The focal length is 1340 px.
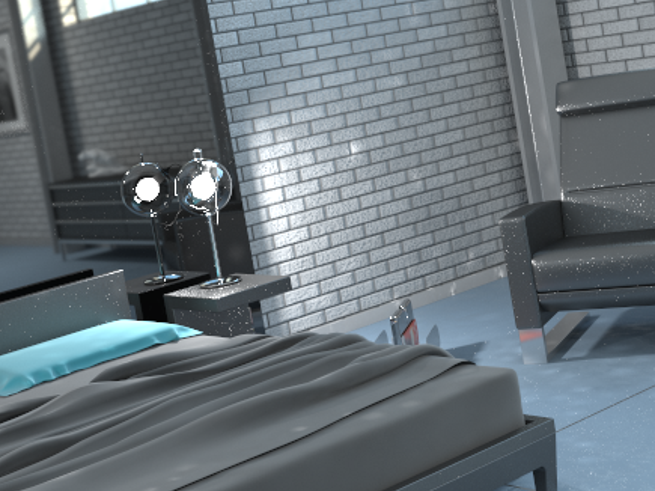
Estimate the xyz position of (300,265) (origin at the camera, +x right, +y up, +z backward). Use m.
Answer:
(-0.14, -0.10, -6.61)

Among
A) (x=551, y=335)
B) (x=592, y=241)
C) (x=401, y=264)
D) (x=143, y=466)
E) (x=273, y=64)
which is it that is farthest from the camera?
(x=401, y=264)

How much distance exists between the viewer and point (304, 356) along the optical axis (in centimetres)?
427

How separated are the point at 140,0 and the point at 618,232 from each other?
2302 mm

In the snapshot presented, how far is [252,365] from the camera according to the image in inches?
167

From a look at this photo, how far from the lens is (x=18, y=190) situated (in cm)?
546

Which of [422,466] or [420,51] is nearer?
[422,466]

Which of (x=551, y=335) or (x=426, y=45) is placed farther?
(x=426, y=45)

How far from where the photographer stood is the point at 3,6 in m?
5.40

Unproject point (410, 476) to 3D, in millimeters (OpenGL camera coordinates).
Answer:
(222, -626, -3699)

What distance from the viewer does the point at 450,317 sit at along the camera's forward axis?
6.77m

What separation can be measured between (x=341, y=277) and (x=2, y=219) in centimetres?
198

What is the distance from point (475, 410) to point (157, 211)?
7.95 feet

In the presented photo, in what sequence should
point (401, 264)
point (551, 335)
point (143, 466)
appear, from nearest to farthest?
point (143, 466) < point (551, 335) < point (401, 264)

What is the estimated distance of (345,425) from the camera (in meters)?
3.70

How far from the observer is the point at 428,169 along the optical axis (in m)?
7.18

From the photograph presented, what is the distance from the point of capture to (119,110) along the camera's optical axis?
576cm

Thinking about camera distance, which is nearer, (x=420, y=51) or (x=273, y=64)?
(x=273, y=64)

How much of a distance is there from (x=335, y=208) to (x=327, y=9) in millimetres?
1007

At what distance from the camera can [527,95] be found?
7.50 m

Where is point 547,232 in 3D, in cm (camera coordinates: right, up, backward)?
(93, 6, -578)

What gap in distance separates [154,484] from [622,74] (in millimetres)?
3406

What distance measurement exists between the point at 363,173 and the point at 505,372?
3.03 metres
